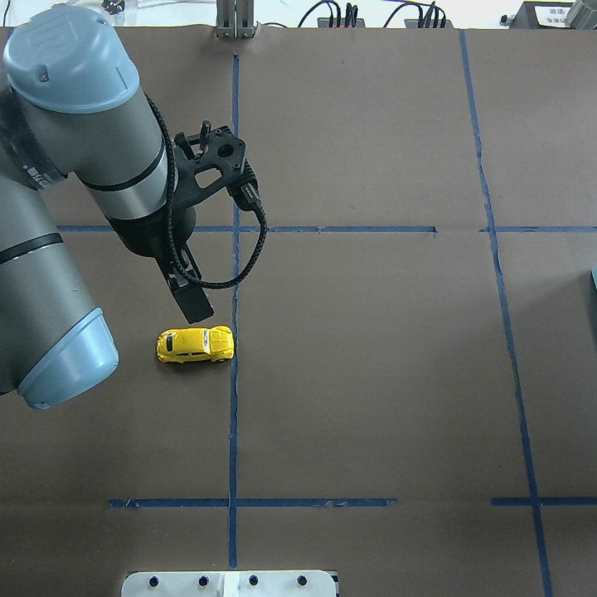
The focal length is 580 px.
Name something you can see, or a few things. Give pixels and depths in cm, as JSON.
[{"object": "black box with metal cylinder", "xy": [551, 14], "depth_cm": 110.2}, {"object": "aluminium frame post", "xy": [234, 19], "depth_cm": 99.2}]
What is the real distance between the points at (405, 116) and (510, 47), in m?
0.249
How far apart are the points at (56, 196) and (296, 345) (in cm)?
44.6
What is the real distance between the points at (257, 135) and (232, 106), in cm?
6.9
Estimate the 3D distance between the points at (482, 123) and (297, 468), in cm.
64.8
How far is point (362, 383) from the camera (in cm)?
81.7
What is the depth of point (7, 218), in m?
0.388
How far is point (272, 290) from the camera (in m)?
0.860
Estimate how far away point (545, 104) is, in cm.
98.4
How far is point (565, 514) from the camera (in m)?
0.757
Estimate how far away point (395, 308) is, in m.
0.855
